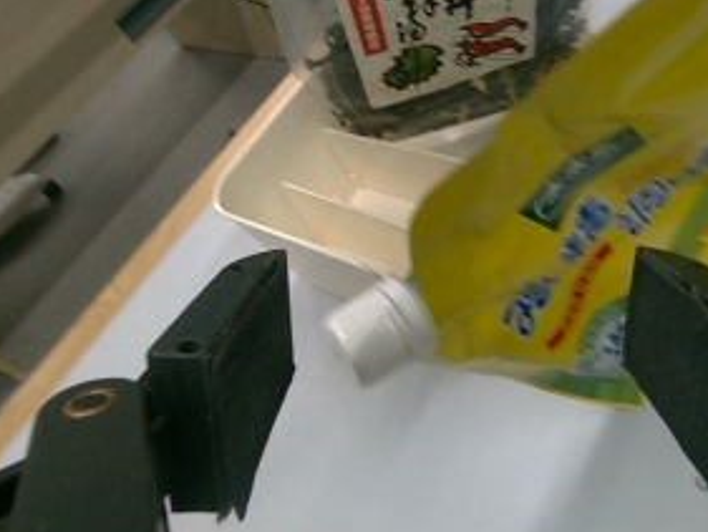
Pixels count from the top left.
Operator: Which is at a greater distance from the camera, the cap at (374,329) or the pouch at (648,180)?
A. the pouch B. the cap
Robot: A. the pouch
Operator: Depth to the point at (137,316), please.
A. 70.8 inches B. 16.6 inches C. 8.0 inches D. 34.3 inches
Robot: B. 16.6 inches
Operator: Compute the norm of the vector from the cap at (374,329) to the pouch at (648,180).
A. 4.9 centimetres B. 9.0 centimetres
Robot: B. 9.0 centimetres
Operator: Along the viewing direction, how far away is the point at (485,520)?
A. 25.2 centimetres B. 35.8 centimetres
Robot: A. 25.2 centimetres
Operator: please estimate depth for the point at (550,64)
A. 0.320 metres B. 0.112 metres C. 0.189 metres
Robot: A. 0.320 metres
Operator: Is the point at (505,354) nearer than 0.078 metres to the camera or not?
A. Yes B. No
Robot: B. No
